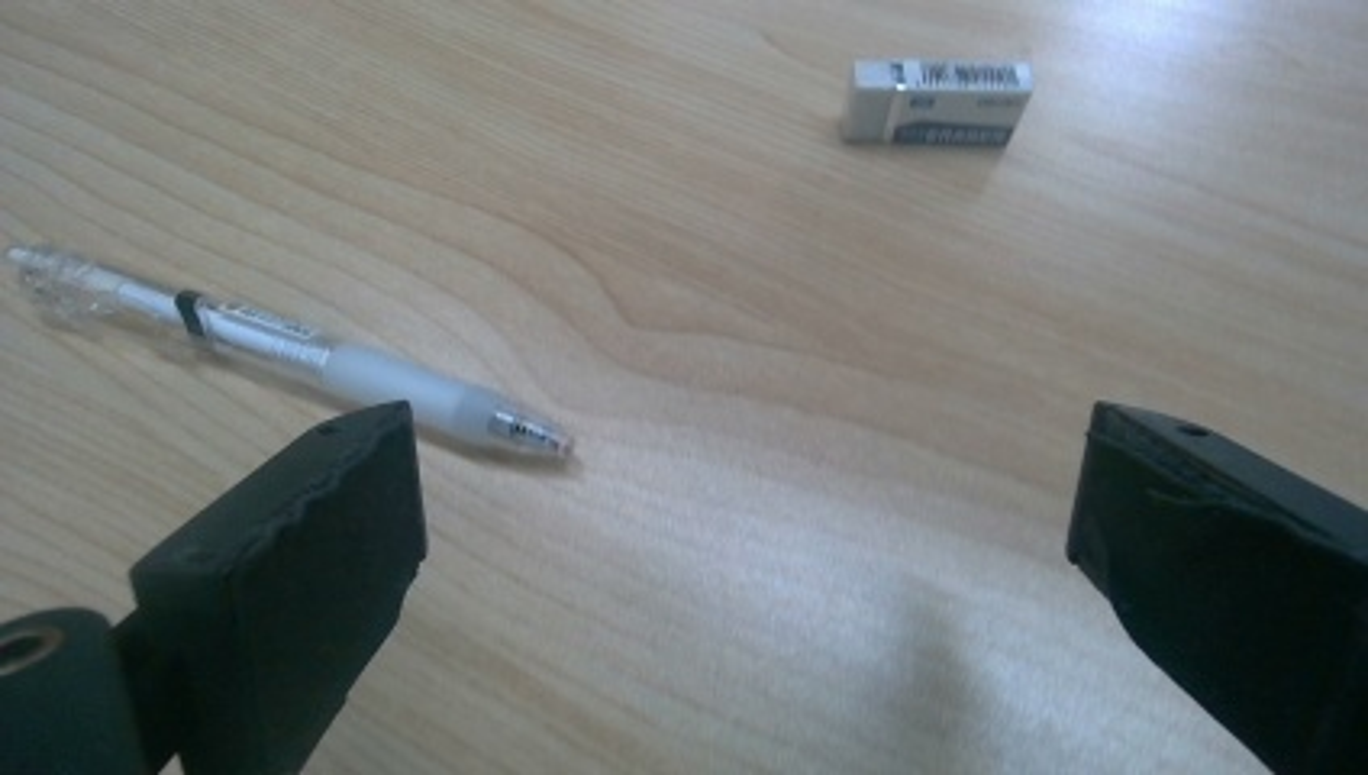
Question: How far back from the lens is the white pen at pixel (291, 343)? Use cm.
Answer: Somewhere near 14.9cm.

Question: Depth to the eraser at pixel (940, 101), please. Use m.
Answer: 0.173m.

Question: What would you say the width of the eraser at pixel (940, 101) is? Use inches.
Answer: Close to 0.8in.

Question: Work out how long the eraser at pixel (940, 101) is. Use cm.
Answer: around 4.3cm

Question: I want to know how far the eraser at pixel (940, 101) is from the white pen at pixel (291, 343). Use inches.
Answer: Looks like 6.3in.

